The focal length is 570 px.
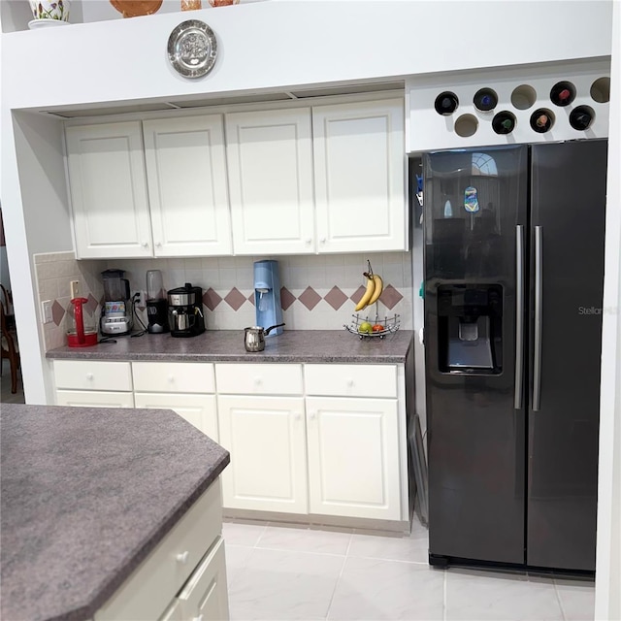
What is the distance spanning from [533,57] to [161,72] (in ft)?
5.39

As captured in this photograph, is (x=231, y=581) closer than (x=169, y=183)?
Yes

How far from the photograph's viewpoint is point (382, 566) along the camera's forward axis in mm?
2605

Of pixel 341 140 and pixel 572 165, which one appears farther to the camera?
pixel 341 140

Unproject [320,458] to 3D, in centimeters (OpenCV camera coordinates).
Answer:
(5, 74, 285)

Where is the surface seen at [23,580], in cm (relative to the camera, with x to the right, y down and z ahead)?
(-51, 48, 101)

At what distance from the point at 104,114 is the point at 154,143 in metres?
0.33

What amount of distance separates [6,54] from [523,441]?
306 cm

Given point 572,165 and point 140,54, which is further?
point 140,54

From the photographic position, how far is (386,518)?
9.20 ft

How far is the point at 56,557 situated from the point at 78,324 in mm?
2253

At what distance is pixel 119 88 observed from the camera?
2.72 metres

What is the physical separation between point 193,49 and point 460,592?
8.75 feet

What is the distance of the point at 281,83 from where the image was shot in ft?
8.37

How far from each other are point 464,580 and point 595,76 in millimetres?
2184

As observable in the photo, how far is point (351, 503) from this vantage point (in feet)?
9.32

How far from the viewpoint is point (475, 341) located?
2.44m

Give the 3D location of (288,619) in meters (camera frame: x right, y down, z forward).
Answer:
(-0.09, 1.24, 2.28)

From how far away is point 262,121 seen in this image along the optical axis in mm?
2938

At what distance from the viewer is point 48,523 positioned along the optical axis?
119 cm

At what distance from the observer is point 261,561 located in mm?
2678
